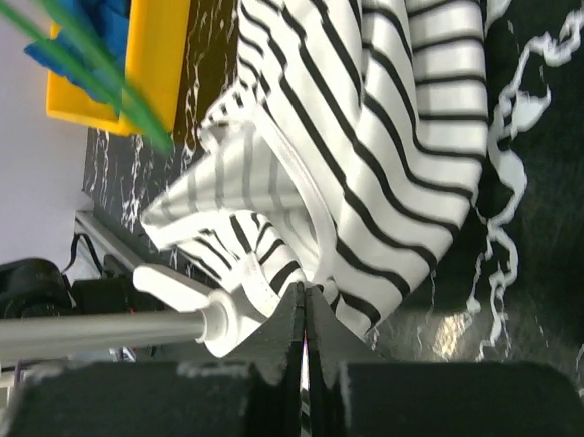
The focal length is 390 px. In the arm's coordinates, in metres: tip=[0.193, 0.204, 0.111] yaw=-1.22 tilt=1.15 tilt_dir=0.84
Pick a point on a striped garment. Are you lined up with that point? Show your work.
Striped garment: at (336, 177)
Where the gripper would land, going straight down: (387, 289)
Error right in the image ≈ -0.024 m
Error up in the image ≈ 0.057 m
Image right, in the arm's axes = (cos(yaw), sin(yaw)) = (cos(-1.22), sin(-1.22)) = (0.344, -0.939)
Image up, in the arm's axes = (-sin(yaw), cos(yaw)) = (0.939, 0.344)
Move = error right × image right + error up × image up = -0.024 × (0.344, -0.939) + 0.057 × (0.939, 0.344) = (0.045, 0.042) m
Goal = tip + move = (0.193, 0.204) + (0.045, 0.042) = (0.238, 0.246) m
Length of the move = √(0.045² + 0.042²) = 0.062 m
Lined up (within 0.02 m)? 0.062 ≥ 0.02, so no
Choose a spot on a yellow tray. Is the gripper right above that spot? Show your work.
Yellow tray: at (157, 34)
Where the gripper would land, going straight down: (387, 289)
Error right in the image ≈ -0.271 m
Error up in the image ≈ 0.249 m
Image right, in the arm's axes = (cos(yaw), sin(yaw)) = (cos(-1.22), sin(-1.22)) = (0.344, -0.939)
Image up, in the arm's axes = (-sin(yaw), cos(yaw)) = (0.939, 0.344)
Move = error right × image right + error up × image up = -0.271 × (0.344, -0.939) + 0.249 × (0.939, 0.344) = (0.141, 0.340) m
Goal = tip + move = (0.193, 0.204) + (0.141, 0.340) = (0.334, 0.544) m
Length of the move = √(0.141² + 0.340²) = 0.368 m
Lined up (within 0.02 m)? 0.368 ≥ 0.02, so no
